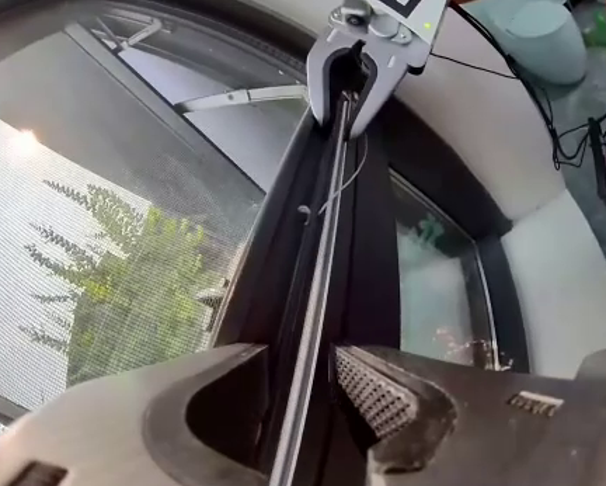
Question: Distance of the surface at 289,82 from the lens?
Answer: roughly 33.8 cm

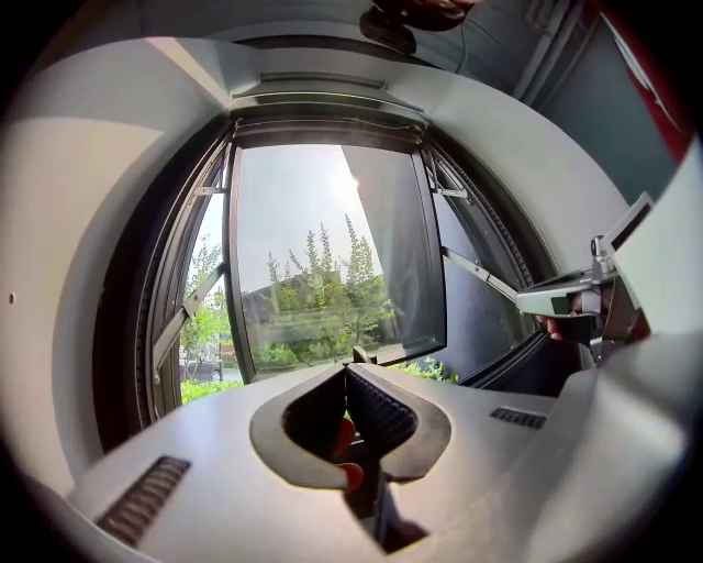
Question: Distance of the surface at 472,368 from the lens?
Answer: roughly 51.0 cm

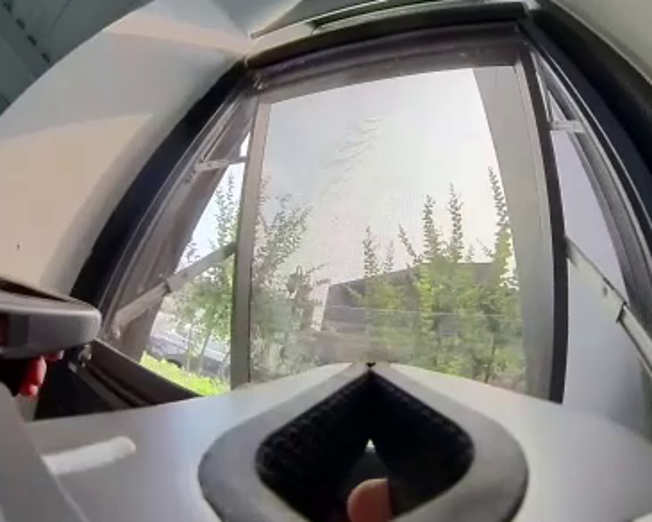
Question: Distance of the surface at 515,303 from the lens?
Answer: roughly 42.9 cm

